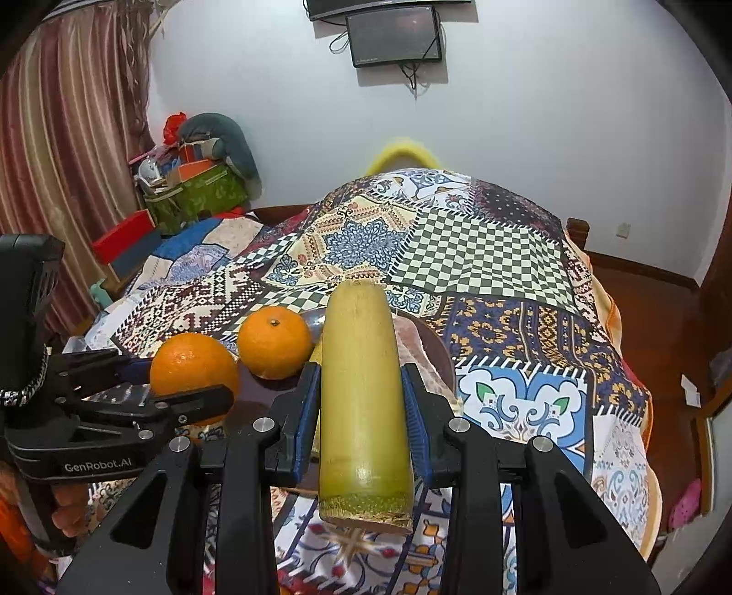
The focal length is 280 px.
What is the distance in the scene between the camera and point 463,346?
0.816 ft

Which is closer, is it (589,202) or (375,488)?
(375,488)

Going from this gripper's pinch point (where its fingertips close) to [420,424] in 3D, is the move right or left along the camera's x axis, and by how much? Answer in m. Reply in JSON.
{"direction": "right", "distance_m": 0.018}

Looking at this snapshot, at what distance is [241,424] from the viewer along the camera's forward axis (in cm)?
19.8

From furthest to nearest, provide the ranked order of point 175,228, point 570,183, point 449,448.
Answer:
point 175,228 > point 570,183 > point 449,448

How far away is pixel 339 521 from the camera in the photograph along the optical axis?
2.90 inches

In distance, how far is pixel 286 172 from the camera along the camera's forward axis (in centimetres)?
146.6

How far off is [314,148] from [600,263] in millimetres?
1717

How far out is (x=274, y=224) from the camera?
933 millimetres

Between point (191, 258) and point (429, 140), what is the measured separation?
1.122 meters

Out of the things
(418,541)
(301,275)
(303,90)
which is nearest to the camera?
(418,541)

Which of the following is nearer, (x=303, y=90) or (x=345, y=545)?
(x=345, y=545)

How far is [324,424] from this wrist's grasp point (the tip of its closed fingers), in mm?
36

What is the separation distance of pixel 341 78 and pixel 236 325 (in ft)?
4.292

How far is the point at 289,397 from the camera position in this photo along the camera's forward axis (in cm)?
9.3

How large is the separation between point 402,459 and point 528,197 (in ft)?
4.735

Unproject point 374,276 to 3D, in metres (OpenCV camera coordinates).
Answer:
(0.022, -0.036, 0.365)

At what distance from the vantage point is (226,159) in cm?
136.4

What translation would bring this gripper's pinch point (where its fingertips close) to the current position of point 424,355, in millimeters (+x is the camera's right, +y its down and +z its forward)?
(49, 2, 77)

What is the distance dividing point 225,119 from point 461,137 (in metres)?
1.257

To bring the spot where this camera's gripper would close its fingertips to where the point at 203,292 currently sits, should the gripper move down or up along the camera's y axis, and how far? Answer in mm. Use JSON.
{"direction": "up", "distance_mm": 51}

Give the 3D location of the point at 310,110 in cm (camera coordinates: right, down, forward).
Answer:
(-23.7, -97.9, 118.1)

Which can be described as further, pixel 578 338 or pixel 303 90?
pixel 303 90

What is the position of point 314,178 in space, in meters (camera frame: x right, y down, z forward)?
(-0.236, -0.691, 1.451)

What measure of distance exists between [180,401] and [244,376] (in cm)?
12.0

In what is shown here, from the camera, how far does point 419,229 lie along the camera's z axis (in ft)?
1.443

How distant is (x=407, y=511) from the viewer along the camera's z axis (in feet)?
0.244
